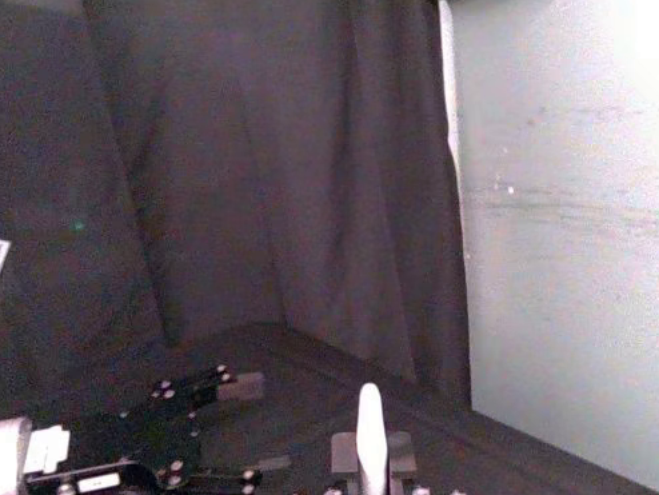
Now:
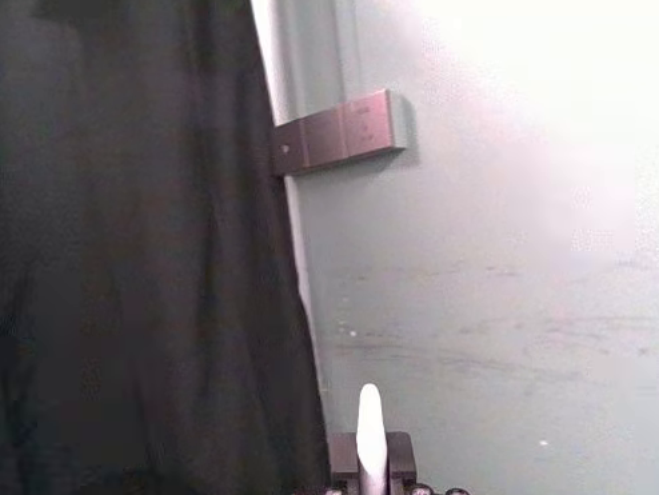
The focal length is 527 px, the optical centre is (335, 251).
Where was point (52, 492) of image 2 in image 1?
[188, 332]
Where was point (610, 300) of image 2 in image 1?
out of view
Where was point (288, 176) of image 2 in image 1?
[443, 0]
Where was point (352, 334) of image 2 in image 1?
[510, 191]
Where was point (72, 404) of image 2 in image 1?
[205, 246]
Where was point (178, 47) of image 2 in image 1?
out of view
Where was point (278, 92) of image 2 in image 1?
out of view
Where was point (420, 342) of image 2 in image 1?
[602, 199]
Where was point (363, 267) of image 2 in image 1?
[533, 108]
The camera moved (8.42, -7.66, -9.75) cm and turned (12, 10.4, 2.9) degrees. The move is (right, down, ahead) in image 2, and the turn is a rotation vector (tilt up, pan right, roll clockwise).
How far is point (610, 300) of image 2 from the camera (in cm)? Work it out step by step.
Same point in image 1: out of view, so can't triangulate
Estimated depth ≈ 65.0 cm
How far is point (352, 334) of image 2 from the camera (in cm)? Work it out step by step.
Same point in image 1: (510, 191)
Lens distortion: small
With the camera's turn undone = (510, 191) rotated by (-12, -10.4, -2.9) degrees = (408, 296)
Parallax in x = 408 − 352 = 56 px
Pixels from centre = 408 − 335 = 73 px
Depth = (focal length × move right − pixels from centre × move ahead) ÷ parallax = (527 × 8.42 − 73 × (-9.75)) ÷ 56 = (4437.34 − (-711.75)) ÷ 56 = 5149.09 ÷ 56 = 91.9 cm
